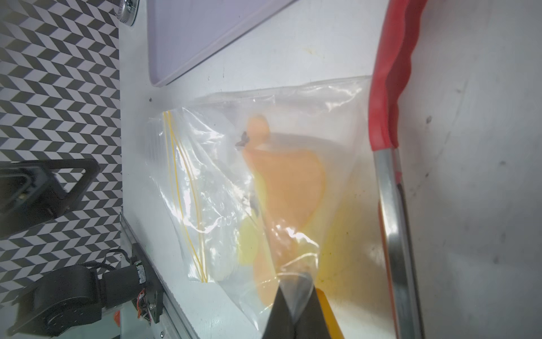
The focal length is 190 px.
What is the distance between the camera and the spot at pixel (x=155, y=325)? Give it in inches. -> 14.0
Give me the range from the camera to the spot at pixel (x=346, y=301). Give it in inches. -> 4.2
Please estimate how far the spot at pixel (x=108, y=46) lies from the spot at pixel (x=249, y=26). Give it in inches. -> 24.2
How far away from the viewer does the spot at pixel (x=203, y=119) sit? Give it in inches. -> 7.3
I want to know how far the spot at pixel (x=443, y=115) is from the camera. Give it in inches. -> 3.0
the camera and the spot at pixel (x=249, y=26) less than 13 in apart? Yes or no? -> Yes.
What's the range from the camera to the spot at pixel (x=107, y=207)? Give it in inches. -> 23.1
Straight-line distance, the spot at pixel (x=155, y=325) to the spot at pixel (x=346, y=301)? Give it in inches. -> 16.4
